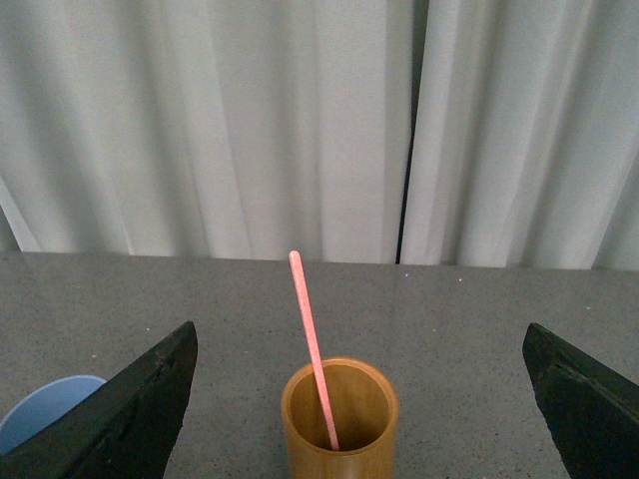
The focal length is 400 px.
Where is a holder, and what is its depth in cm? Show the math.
Location: (297, 447)
Edge pixels: (283, 418), (397, 418)
Size in pixels = 397 - 283 = 114 px
Actual size ≈ 7.6 cm
Distance from the camera = focal length * actual size / size in pixels = 400 * 7.6 / 114 = 26.7 cm
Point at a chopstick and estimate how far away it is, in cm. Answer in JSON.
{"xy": [312, 349], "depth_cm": 29.4}
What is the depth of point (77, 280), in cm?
62.6
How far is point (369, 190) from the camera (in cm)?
59.0
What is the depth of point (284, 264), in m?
0.654
